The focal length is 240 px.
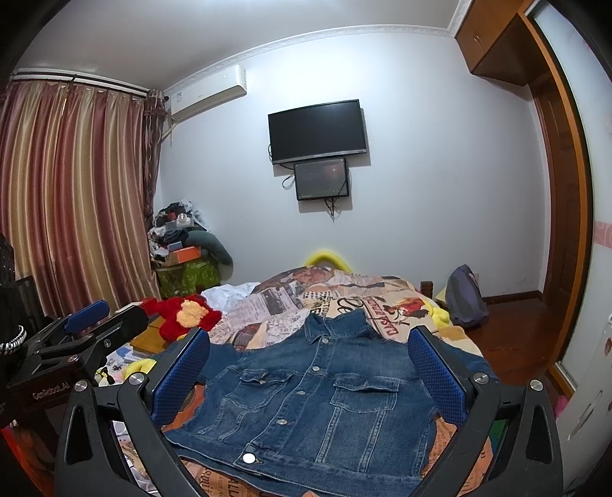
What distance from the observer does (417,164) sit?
5.006ft

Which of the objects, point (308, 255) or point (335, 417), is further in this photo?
point (308, 255)

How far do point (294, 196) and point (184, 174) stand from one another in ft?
3.961

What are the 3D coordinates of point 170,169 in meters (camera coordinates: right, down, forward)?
(-1.466, -0.933, 2.055)

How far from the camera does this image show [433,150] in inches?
57.64

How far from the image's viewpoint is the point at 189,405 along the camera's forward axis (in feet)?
1.292

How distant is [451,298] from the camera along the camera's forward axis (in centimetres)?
148.7

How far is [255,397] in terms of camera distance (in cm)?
42.5

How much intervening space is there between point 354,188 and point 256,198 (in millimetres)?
809

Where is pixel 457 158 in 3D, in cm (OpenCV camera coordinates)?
(114.7, -76.3, 142.7)

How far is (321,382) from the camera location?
1.503ft

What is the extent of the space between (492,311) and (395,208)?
120.5 centimetres

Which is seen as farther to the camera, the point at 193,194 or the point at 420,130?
the point at 193,194

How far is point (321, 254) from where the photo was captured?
186.3 centimetres

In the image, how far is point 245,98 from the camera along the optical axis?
169.8 centimetres

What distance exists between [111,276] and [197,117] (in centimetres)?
168.4

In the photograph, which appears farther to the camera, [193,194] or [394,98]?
[193,194]

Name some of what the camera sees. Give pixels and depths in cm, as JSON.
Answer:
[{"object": "grey backpack", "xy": [464, 298], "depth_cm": 140.6}]
